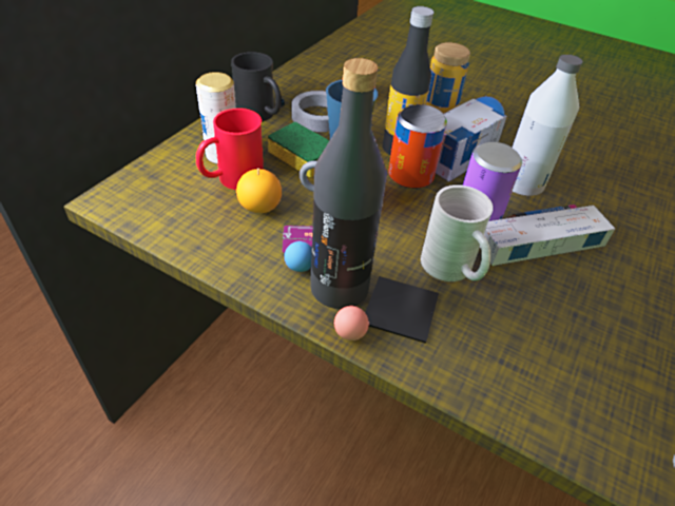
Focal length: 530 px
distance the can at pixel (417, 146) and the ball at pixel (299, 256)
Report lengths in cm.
25.5 cm
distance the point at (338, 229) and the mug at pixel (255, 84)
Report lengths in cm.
43.9 cm
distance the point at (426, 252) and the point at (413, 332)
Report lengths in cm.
11.9 cm
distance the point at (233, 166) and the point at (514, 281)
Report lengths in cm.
42.9 cm
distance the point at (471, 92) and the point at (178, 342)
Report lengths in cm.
103.1 cm
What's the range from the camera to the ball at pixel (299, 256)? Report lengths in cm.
67.5 cm
